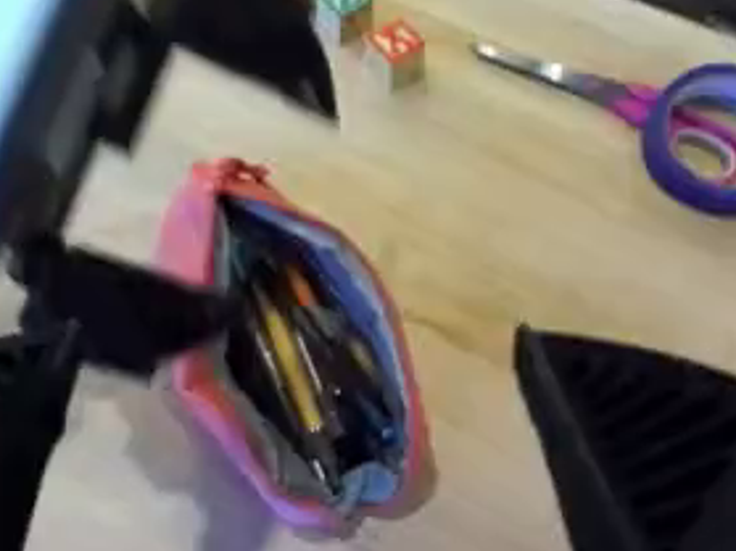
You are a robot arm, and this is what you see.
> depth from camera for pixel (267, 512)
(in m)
0.53m.
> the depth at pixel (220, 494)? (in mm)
535mm.
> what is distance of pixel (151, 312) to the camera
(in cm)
39cm.
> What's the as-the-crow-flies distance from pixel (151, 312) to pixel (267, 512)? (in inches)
7in.
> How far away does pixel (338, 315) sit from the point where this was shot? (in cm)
54cm.
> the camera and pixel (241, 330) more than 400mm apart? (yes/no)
Yes.
